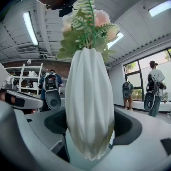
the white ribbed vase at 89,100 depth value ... 0.08 m.
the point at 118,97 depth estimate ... 2.68 m.
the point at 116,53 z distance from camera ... 2.14 m.
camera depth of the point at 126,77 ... 2.41 m.
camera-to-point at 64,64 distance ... 2.58 m.
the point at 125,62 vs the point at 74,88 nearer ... The point at 74,88.
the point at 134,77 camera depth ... 1.93 m.
